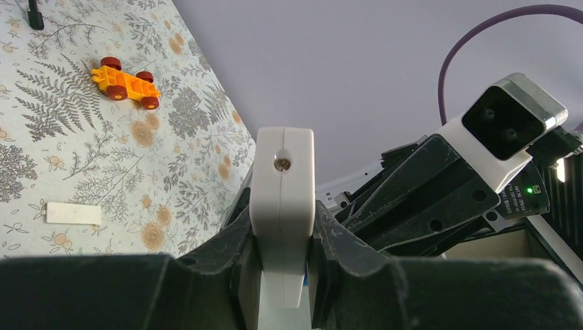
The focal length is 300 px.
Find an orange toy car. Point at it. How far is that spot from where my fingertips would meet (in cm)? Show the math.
Where the fingertips would meet: at (288, 205), depth ≈ 14.9 cm
Orange toy car: at (122, 86), depth ≈ 45.0 cm
Forward = object depth - fingertip depth = 45.0 - 14.9 = 30.1 cm
Right of the fingertips ≈ -25.9 cm
Down from the fingertips ≈ -14.4 cm
Total distance = sqrt(forward^2 + right^2 + down^2) = sqrt(30.1^2 + (-25.9)^2 + (-14.4)^2) = 42.2 cm
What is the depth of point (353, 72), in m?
0.781
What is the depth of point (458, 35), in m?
0.703
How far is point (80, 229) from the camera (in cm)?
35.0
